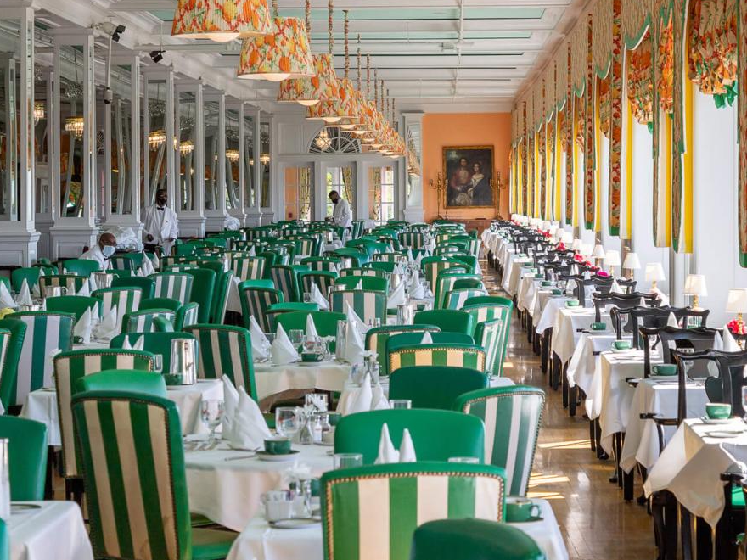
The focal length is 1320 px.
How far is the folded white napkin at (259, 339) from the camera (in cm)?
775.4
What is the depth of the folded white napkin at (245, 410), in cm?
480.1
